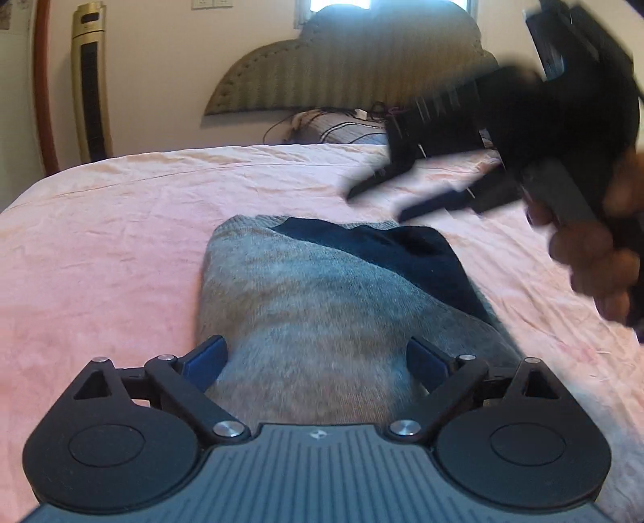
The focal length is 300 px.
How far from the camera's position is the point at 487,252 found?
0.971 feet

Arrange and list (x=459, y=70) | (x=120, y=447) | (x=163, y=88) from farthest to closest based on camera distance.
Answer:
(x=459, y=70)
(x=163, y=88)
(x=120, y=447)

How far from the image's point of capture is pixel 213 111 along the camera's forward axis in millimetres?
1054

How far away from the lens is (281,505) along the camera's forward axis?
3.9 cm

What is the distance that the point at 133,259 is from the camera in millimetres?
242

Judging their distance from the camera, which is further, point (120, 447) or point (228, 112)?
point (228, 112)

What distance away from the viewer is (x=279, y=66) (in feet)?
3.396

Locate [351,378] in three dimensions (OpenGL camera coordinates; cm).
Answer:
(1.4, -4.7, -12.3)

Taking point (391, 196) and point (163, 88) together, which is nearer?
point (391, 196)

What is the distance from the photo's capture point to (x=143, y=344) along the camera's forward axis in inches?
6.77

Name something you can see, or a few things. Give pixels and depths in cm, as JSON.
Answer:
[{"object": "grey garment", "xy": [322, 314], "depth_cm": 15.0}, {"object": "pink bedsheet", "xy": [120, 250], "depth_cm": 25.2}]

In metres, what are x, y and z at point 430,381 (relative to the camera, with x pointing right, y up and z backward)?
(0.045, -0.046, -0.109)

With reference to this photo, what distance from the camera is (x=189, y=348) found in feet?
0.577

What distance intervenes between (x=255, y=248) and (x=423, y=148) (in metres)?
0.133

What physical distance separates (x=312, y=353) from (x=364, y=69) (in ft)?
4.621

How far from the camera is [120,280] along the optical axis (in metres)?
0.218

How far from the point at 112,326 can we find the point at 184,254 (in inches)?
3.88
